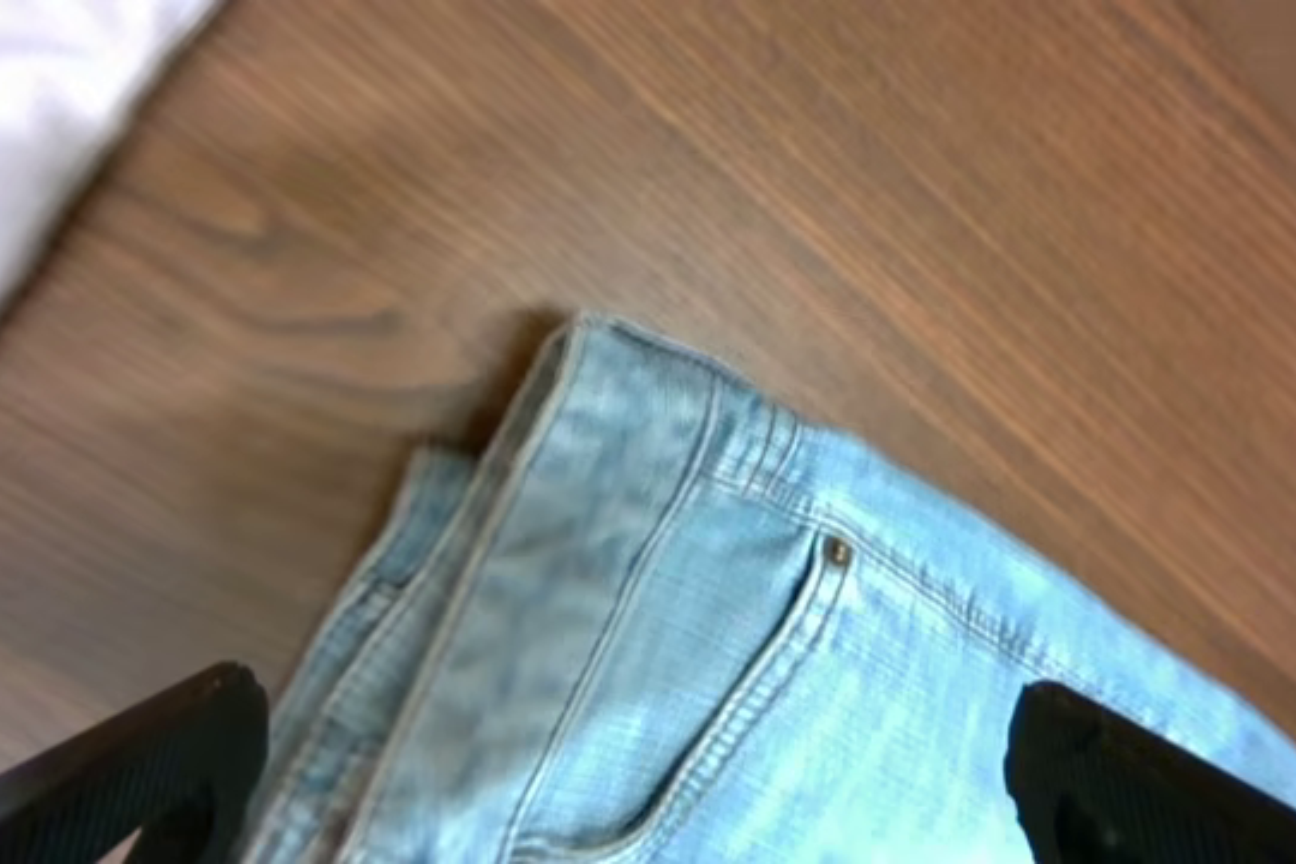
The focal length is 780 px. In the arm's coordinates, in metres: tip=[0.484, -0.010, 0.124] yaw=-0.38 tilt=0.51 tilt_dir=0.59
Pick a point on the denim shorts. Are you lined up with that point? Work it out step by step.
Denim shorts: pixel (680, 646)
Going straight down, the gripper lands at: (512, 551)
Error right in the picture ≈ 0.044 m
Error up in the picture ≈ -0.028 m
Picture right, in the arm's axes = (cos(yaw), sin(yaw)) = (cos(-0.38), sin(-0.38)) = (0.929, -0.371)
Picture up, in the arm's axes = (-sin(yaw), cos(yaw)) = (0.371, 0.929)
Move = error right × picture right + error up × picture up = 0.044 × (0.929, -0.371) + (-0.028) × (0.371, 0.929) = (0.030, -0.042) m
Goal = tip + move = (0.484, -0.010) + (0.030, -0.042) = (0.514, -0.052) m
Distance to move = √(0.030² + (-0.042)²) = 0.052 m
Lined up (within 0.02 m)? 0.052 ≥ 0.02, so no
